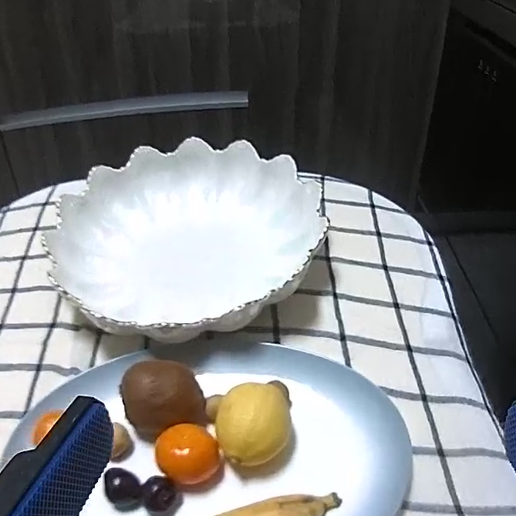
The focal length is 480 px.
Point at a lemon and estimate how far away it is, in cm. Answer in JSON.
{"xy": [254, 425], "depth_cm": 30.5}
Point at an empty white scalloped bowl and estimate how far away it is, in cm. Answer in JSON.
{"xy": [184, 237], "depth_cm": 52.0}
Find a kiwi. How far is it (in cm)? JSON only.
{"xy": [163, 397], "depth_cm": 32.2}
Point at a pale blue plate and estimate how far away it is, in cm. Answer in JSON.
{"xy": [361, 425], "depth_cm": 35.4}
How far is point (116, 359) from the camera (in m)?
0.374
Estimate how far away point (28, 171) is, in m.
0.992
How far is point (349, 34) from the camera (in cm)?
89.5
